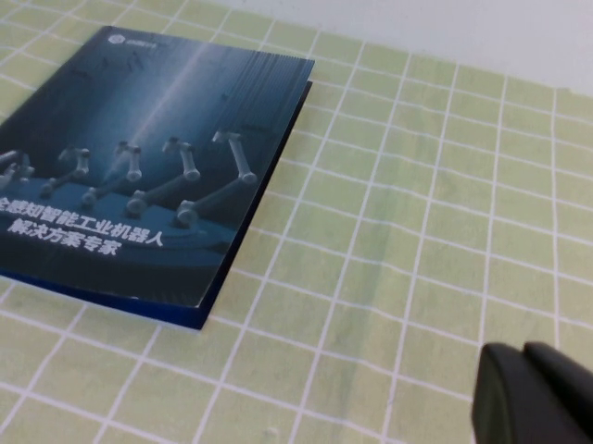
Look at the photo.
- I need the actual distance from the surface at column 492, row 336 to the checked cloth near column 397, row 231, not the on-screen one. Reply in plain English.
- Around 3.9 inches, point to point.
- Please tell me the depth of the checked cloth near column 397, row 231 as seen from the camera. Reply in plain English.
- The camera is 16.2 inches from the checked cloth near column 397, row 231.
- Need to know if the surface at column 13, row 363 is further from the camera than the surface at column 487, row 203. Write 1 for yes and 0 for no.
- 0
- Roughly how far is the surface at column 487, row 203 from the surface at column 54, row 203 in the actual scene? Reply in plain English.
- It comes to 12.6 inches.
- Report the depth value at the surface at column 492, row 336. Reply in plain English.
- 14.2 inches, roughly.
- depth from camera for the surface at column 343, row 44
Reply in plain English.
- That's 22.5 inches.
